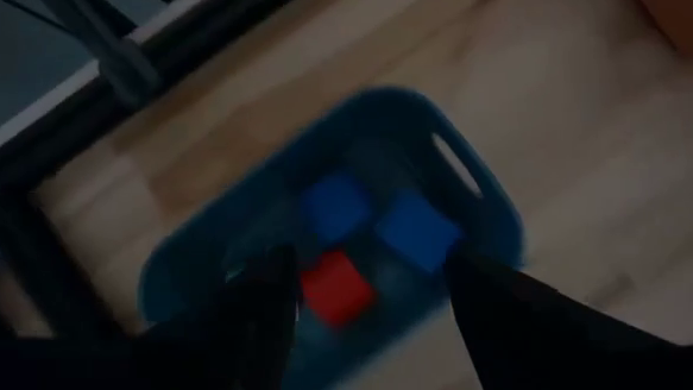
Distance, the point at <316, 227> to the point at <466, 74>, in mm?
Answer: 122 millimetres
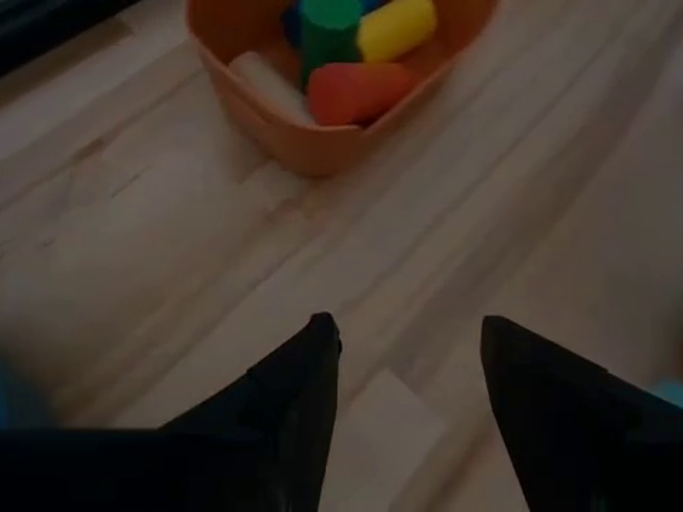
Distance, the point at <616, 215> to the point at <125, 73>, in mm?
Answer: 299 millimetres
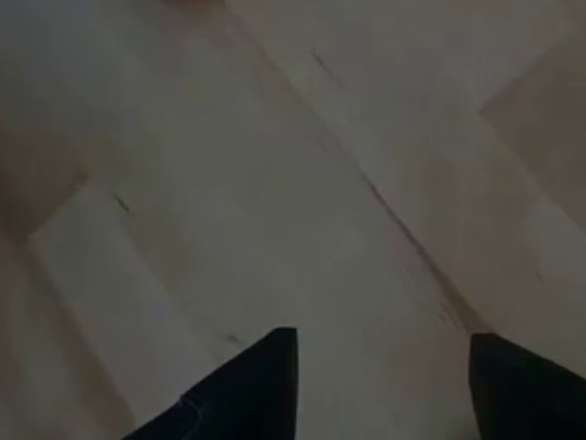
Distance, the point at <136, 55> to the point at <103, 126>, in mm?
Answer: 34 millimetres
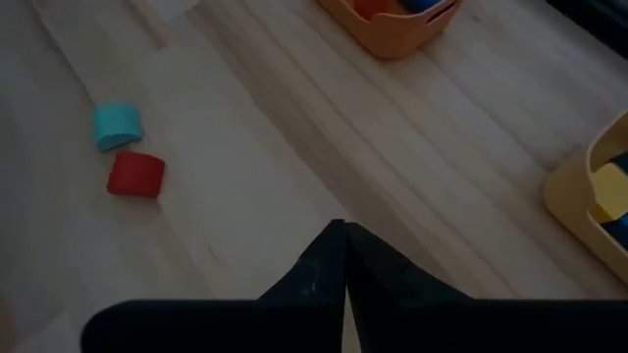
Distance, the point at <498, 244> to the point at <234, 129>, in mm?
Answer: 224 millimetres
